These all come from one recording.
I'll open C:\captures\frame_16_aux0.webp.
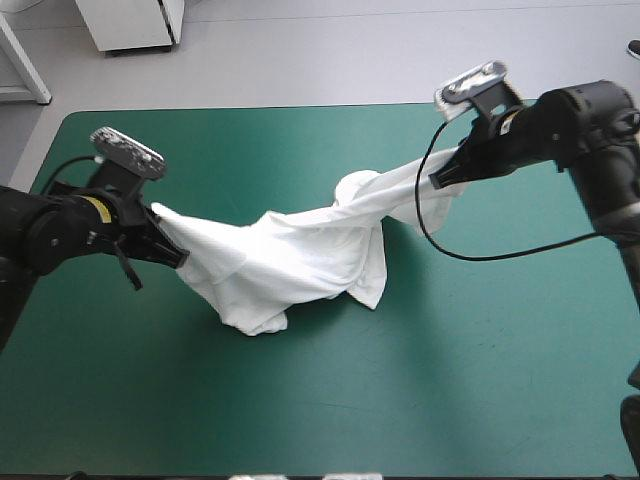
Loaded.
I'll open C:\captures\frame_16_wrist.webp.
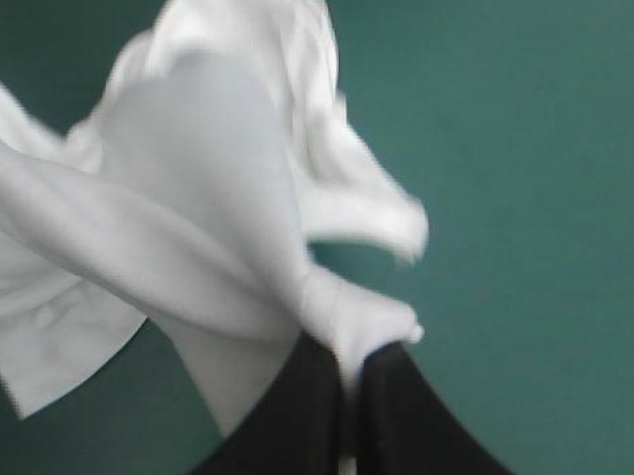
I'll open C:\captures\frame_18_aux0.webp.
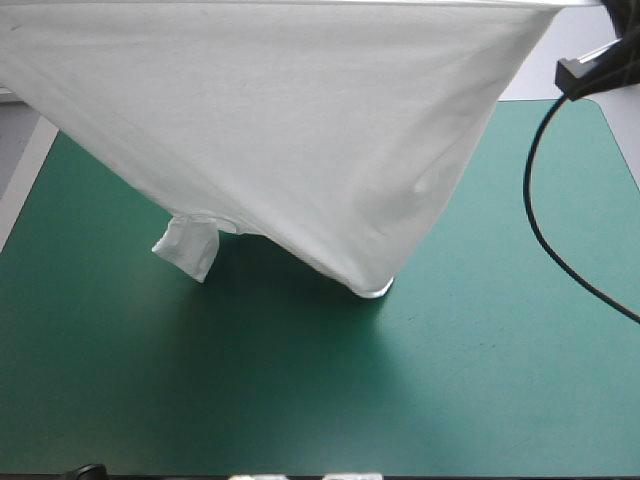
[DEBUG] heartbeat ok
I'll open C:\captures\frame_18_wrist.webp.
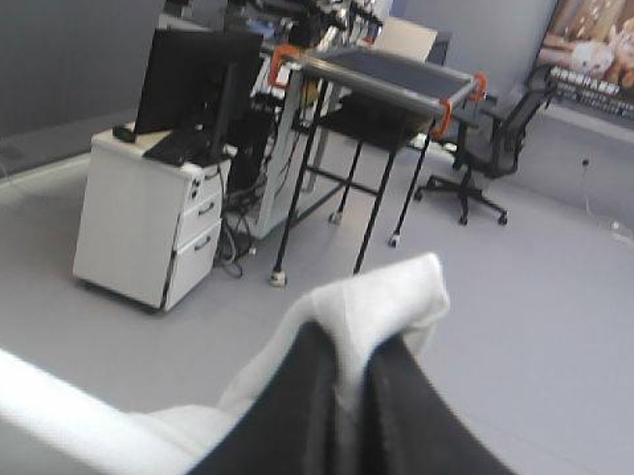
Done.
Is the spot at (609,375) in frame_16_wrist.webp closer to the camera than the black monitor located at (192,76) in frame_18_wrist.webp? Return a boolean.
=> True
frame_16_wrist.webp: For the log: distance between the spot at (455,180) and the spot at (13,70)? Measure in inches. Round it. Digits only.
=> 11
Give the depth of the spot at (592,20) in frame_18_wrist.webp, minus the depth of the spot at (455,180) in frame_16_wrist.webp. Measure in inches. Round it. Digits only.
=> 178
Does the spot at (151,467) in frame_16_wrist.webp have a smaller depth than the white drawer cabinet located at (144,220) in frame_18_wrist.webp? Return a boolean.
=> True
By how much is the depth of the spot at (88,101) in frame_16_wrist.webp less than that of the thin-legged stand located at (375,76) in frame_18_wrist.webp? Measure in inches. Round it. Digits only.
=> 103
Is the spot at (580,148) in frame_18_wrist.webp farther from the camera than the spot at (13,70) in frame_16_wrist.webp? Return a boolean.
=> True
